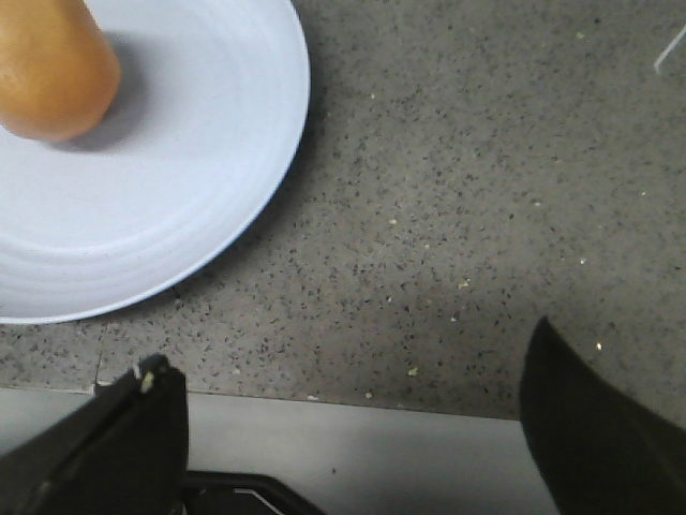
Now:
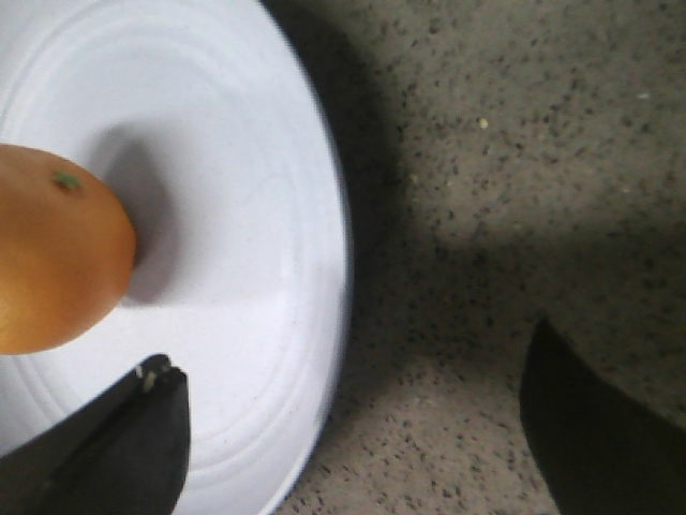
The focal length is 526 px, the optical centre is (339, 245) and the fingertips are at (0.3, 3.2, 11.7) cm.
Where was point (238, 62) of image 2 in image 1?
[234, 20]
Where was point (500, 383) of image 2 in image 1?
[356, 231]
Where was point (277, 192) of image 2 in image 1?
[238, 99]
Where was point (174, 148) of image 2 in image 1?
[160, 55]
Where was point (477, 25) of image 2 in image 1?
[376, 53]
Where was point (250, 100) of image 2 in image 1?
[233, 45]
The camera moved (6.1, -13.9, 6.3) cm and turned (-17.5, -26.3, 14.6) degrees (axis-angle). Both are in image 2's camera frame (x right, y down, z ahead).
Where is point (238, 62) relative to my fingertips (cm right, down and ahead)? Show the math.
Same point in image 1: (234, 20)
Lens distortion: small
Without the rotation = (234, 20) rotated by (17.5, 26.3, -14.6) degrees = (394, -192)
Parallax in y = -192 - 62 = -254 px
Pixels from centre = -192 - 245 = -437 px
Depth = (focal length · move down - pixels from centre · move ahead) / parallax = (526 · (-13.9) - (-437) · 6.3) / (-254) = (-7311.4 - (-2753.1)) / (-254) = -4558.3 / (-254) = 17.9 cm
Right of the camera = (x - centre x) · depth / focal length = (238 - 339) · 17.9 / 526 = -3.4 cm
Down from the camera = (y - centre y) · depth / focal length = (62 - 245) · 17.9 / 526 = -6.2 cm
From the fingertips = (right, down, depth) - fingertips = (-3.4, -6.2, 17.9) - (0.3, 3.2, 11.7) = (-3.7, -9.4, 6.2) cm
Is that point where the fingertips would close? no
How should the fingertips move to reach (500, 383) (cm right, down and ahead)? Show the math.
Same point in image 1: (356, 231)
Lens distortion: small
Without the rotation = (356, 231) rotated by (17.5, 26.3, -14.6) degrees = (601, 8)
Parallax in y = 8 - 383 = -375 px
Pixels from centre = 8 - 245 = -237 px
Depth = (focal length · move down - pixels from centre · move ahead) / parallax = (526 · (-13.9) - (-237) · 6.3) / (-375) = (-7311.4 - (-1493.1)) / (-375) = -5818.3 / (-375) = 15.5 cm
Right of the camera = (x - centre x) · depth / focal length = (500 - 339) · 15.5 / 526 = 4.7 cm
Down from the camera = (y - centre y) · depth / focal length = (383 - 245) · 15.5 / 526 = 4.1 cm
From the fingertips = (right, down, depth) - fingertips = (4.7, 4.1, 15.5) - (0.3, 3.2, 11.7) = (4.4, 0.9, 3.8) cm
Is that point where the fingertips would close? no
